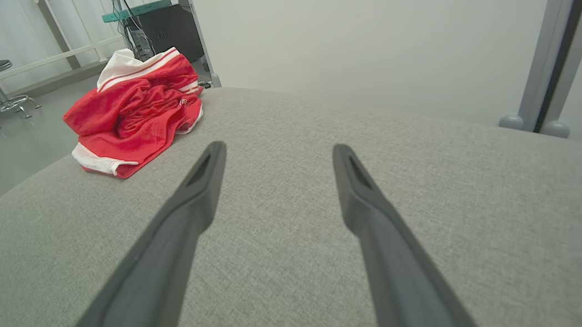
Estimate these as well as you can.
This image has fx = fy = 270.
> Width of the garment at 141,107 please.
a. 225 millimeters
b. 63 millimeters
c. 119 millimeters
a.
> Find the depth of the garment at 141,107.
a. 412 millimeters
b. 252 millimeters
a.
